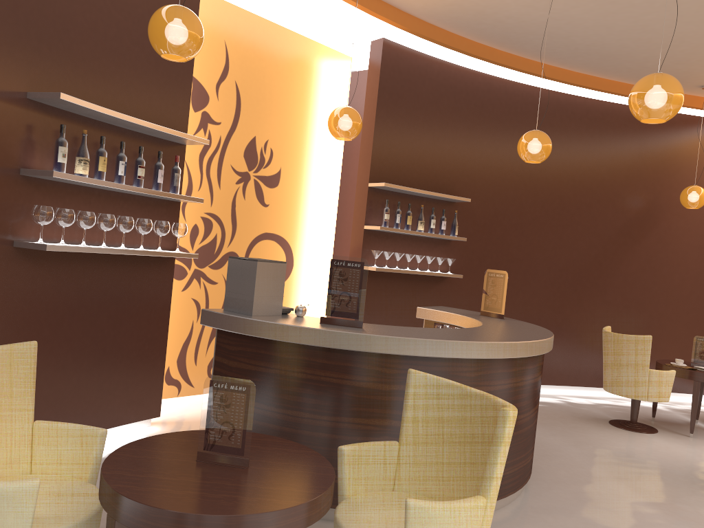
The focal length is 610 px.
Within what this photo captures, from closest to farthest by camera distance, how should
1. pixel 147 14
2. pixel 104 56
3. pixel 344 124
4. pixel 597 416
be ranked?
pixel 104 56 → pixel 147 14 → pixel 344 124 → pixel 597 416

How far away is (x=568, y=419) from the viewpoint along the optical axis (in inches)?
257

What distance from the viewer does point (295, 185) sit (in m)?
6.65

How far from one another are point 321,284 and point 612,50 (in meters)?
4.10

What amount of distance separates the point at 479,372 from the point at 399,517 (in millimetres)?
1286

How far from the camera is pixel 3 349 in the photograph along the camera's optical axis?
2.57 metres

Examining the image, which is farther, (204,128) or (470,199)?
(470,199)

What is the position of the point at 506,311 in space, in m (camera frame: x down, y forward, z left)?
(0.59, 7.54, -1.91)

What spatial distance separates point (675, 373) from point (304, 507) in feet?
17.6

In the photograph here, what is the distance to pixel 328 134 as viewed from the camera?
22.8 ft

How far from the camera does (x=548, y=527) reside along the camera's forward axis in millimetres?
3700

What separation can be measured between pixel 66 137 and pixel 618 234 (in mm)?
6703

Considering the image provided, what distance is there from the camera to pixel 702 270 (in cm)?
817

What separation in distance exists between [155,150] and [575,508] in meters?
3.86

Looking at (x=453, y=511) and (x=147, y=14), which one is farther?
(x=147, y=14)

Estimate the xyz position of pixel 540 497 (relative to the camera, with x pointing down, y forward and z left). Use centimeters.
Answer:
(160, 418, -129)

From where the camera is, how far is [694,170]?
26.6 ft

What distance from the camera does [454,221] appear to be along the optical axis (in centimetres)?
695

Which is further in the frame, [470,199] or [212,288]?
[470,199]

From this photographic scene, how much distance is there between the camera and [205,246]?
5877 millimetres

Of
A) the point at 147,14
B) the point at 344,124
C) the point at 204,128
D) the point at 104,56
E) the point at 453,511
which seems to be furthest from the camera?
the point at 204,128

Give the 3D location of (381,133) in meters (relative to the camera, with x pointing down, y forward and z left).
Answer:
(-1.38, 6.44, -0.32)

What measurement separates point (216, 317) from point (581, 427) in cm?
428
